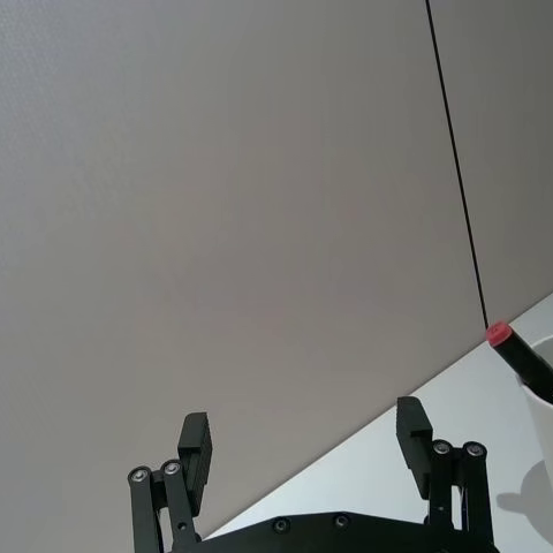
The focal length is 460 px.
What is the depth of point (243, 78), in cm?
33.0
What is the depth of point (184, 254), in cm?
32.4
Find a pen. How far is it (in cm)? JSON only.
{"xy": [535, 373], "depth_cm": 24.1}
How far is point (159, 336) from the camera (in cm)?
32.3
